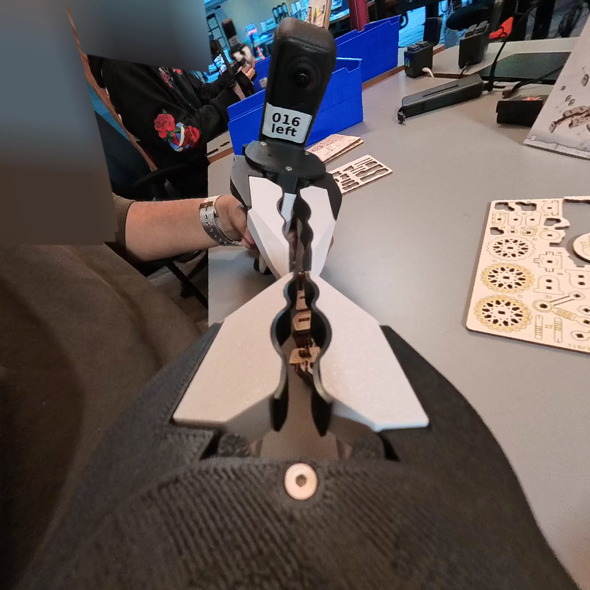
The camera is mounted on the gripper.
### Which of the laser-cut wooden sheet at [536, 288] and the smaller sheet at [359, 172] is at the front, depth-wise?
laser-cut wooden sheet

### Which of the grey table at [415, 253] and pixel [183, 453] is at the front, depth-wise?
pixel [183, 453]

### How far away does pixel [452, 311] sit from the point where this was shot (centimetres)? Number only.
20.9

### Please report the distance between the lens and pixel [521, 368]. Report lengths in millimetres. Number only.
166

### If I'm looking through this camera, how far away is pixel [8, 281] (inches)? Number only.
8.3

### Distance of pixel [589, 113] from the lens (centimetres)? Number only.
26.1

